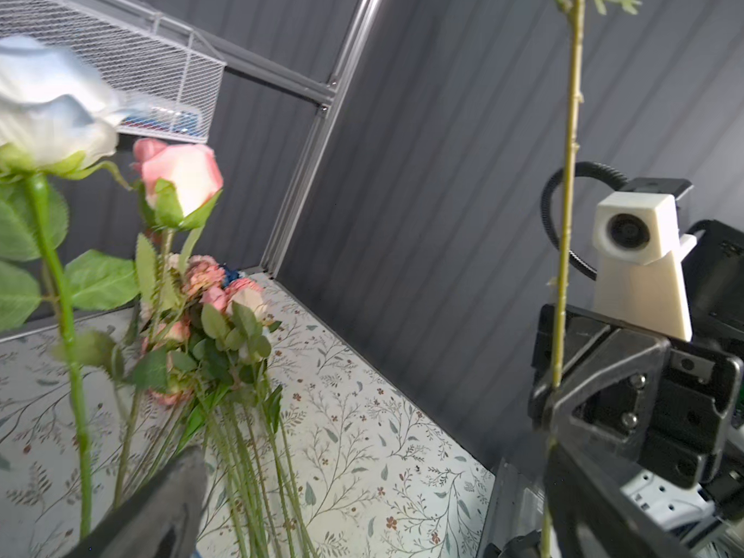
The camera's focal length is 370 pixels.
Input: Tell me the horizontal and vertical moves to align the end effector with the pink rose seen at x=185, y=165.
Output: Aiming the tool tip at the pink rose seen at x=185, y=165 without moving forward requires 4.8 inches to the left and 1.1 inches up.
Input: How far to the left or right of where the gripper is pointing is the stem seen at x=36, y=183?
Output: The sideways correction needed to align the end effector with the stem seen at x=36, y=183 is 6.5 inches to the left.
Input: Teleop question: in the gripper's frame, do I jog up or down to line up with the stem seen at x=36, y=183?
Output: For pointing at the stem seen at x=36, y=183, the required vertical shift in the gripper's frame is up.
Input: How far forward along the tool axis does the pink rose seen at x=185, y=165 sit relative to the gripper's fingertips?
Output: The remaining forward travel before the fingers are even with the pink rose seen at x=185, y=165 is 7.1 inches.
